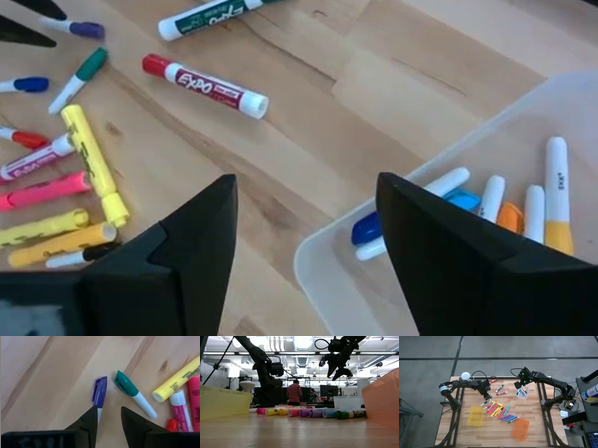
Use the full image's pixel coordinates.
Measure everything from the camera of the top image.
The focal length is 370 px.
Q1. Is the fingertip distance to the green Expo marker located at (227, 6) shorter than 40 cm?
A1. yes

